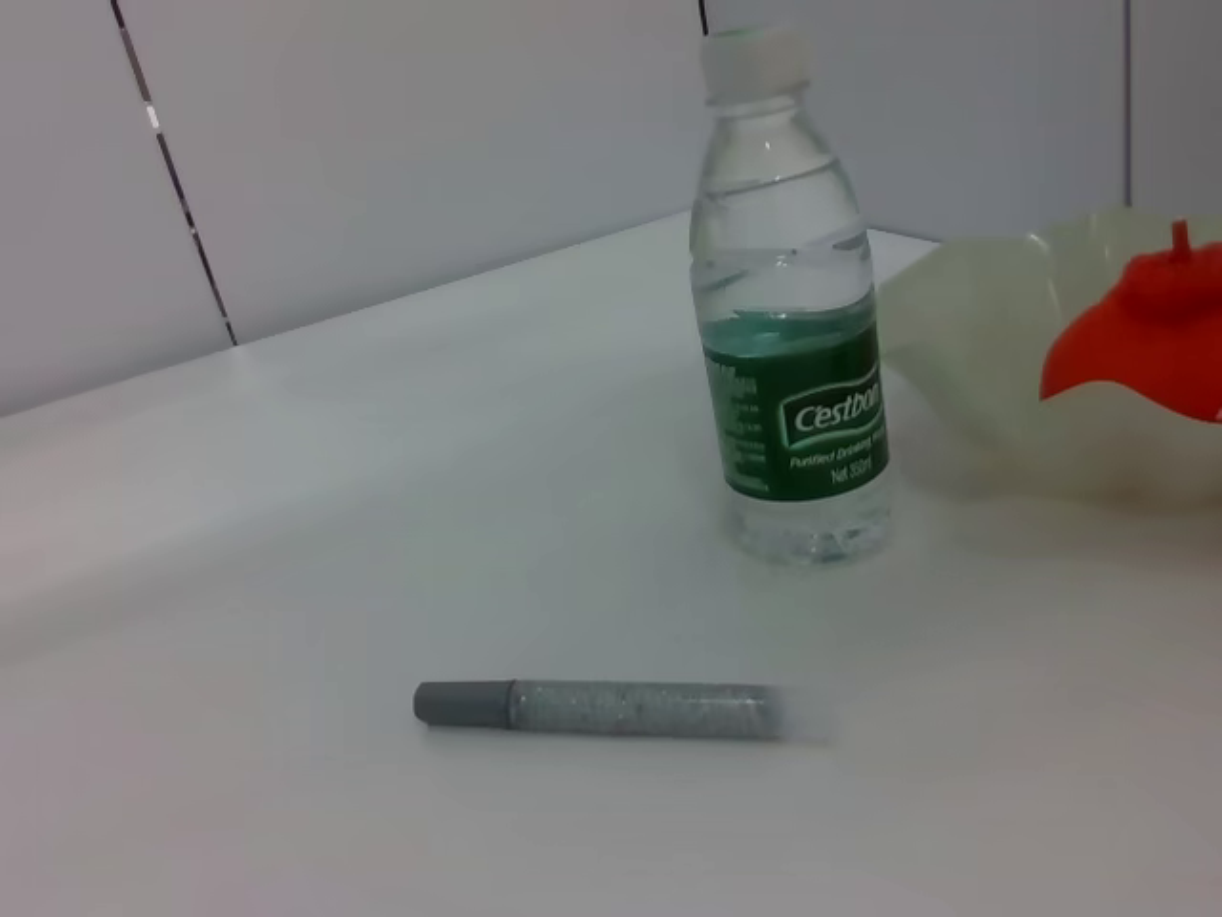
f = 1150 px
What gripper opening do I need for the grey glitter glue stick (centimeters)? Just the number.
Answer: 1.6
what length is the grey glitter glue stick
Give it in centimeters. Just the number.
Answer: 12.8
